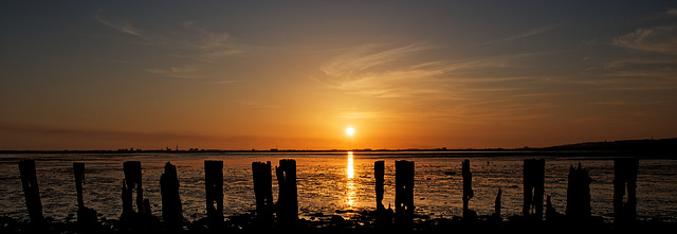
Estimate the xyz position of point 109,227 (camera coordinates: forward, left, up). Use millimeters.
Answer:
(18141, 8335, -4004)

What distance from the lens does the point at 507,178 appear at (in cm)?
4116

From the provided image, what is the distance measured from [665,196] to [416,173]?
25565mm

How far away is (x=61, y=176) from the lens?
4628 centimetres

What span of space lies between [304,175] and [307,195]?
19559mm

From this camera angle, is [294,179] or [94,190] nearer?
[294,179]

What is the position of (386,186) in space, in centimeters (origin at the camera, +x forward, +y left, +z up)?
(3459, -334, -485)

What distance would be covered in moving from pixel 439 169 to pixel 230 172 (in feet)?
77.6

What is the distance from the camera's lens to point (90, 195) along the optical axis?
2977 centimetres

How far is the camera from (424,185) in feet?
114

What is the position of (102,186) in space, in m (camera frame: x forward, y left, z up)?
(35.16, 16.68, -4.92)

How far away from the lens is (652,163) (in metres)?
61.9

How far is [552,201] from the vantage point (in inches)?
993

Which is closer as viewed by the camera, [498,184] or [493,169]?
[498,184]

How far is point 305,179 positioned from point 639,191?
24352 mm

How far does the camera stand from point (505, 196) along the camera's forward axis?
28.0 m

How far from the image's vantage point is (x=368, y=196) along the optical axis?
2864 centimetres

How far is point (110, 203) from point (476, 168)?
1683 inches

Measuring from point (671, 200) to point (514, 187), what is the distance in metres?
9.04

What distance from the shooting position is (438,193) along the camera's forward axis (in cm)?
2975

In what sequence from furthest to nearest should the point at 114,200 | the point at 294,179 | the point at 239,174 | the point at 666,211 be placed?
the point at 239,174, the point at 114,200, the point at 666,211, the point at 294,179

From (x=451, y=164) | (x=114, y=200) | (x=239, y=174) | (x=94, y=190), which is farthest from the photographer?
(x=451, y=164)
